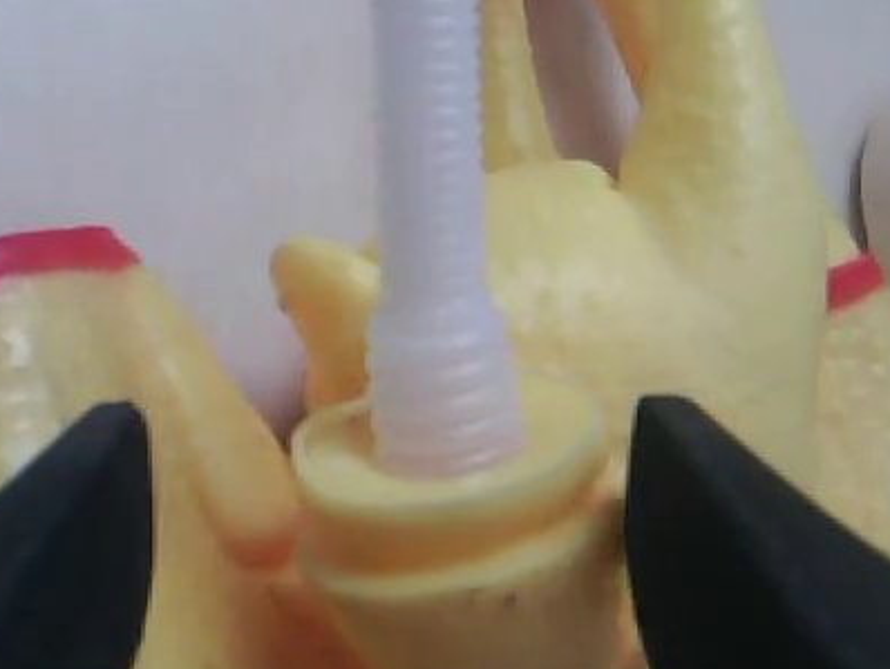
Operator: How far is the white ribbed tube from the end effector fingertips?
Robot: 1.4 centimetres.
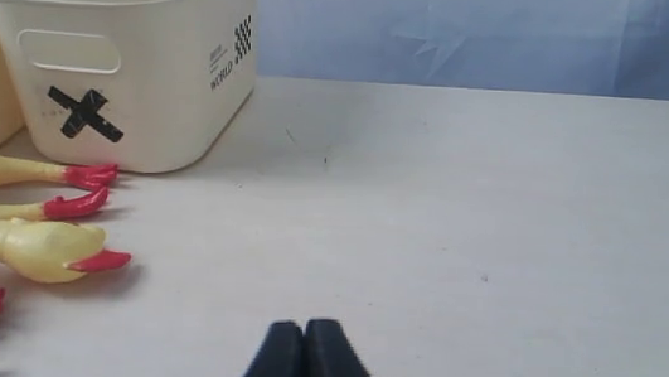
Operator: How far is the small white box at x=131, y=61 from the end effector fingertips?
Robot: 37.5 centimetres.
